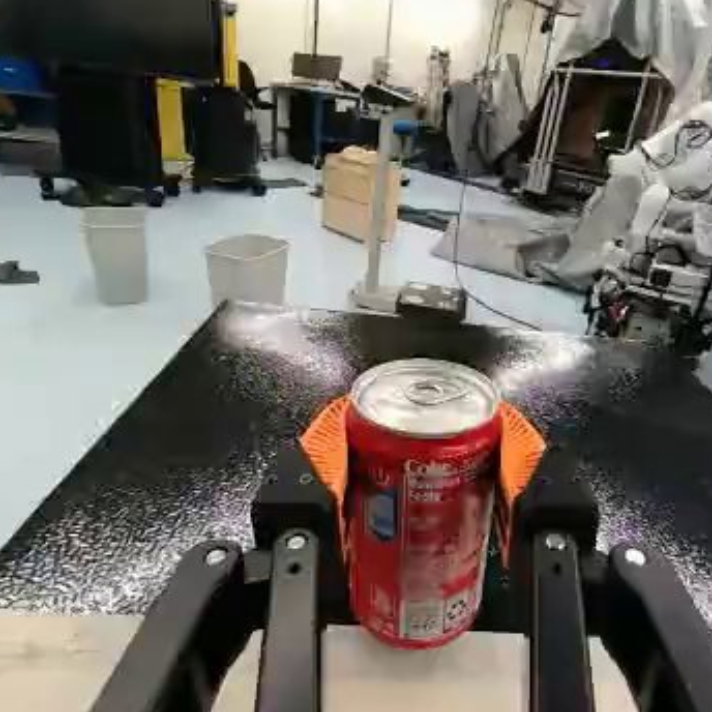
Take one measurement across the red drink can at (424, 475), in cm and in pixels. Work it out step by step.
True size ≈ 11.3 cm
Edge pixels: (424, 359), (424, 644)
Apparent size = 644 - 359 = 285 px
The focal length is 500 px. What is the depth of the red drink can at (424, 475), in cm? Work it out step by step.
Depth = focal length * true size / apparent size = 500 * 11.3 / 285 = 19.8 cm
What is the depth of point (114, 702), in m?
0.090
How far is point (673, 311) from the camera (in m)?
2.187
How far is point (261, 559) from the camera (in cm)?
12.9
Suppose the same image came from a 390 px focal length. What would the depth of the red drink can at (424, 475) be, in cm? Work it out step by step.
Depth = focal length * true size / apparent size = 390 * 11.3 / 285 = 15.5 cm
